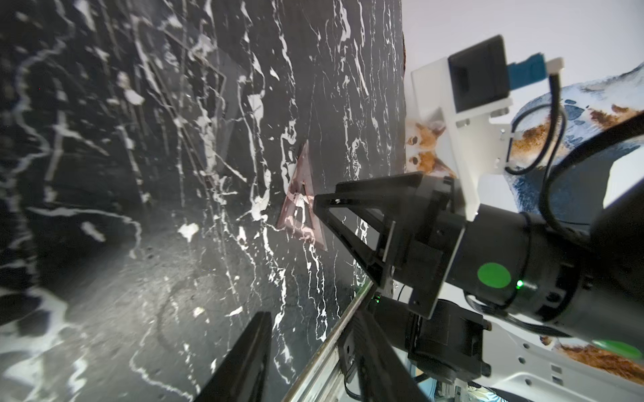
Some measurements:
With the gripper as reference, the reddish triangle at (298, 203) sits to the left.
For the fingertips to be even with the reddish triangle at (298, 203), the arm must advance 5.3 inches.
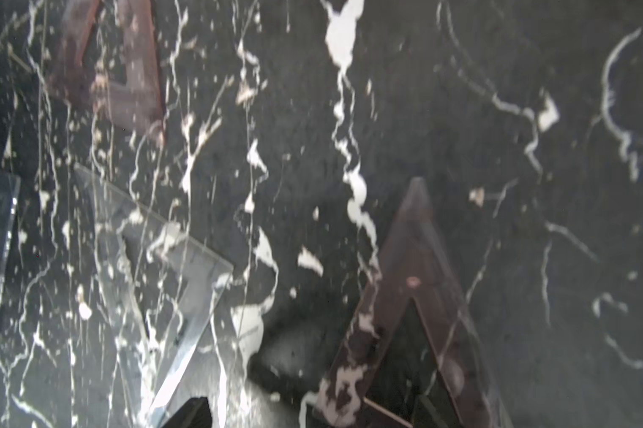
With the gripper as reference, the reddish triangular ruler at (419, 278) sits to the right.
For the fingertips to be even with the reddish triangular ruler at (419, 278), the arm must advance 0.9 inches.
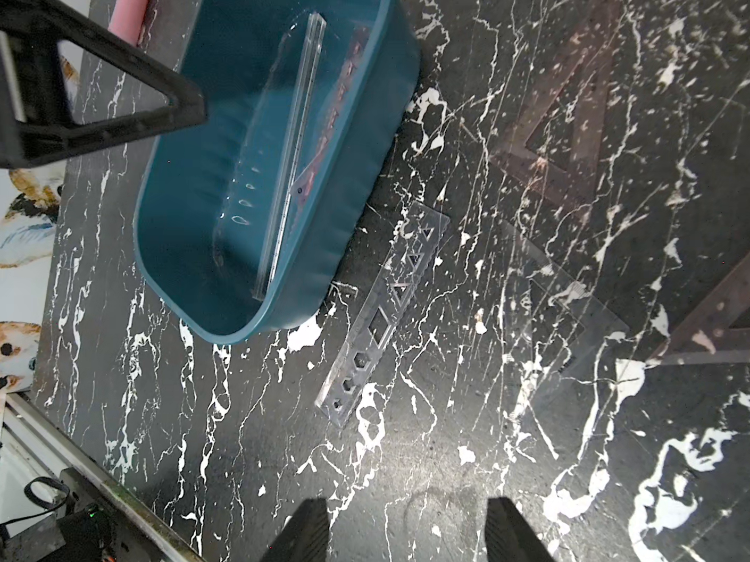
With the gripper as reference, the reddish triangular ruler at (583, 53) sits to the right.
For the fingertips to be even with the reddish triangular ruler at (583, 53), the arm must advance 7.0 inches.
